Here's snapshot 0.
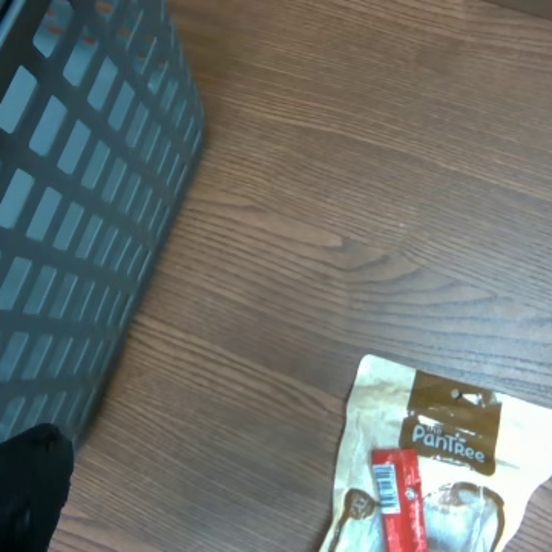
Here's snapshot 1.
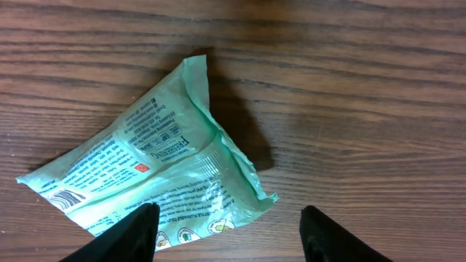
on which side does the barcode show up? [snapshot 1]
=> Left.
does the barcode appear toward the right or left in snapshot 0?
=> Right.
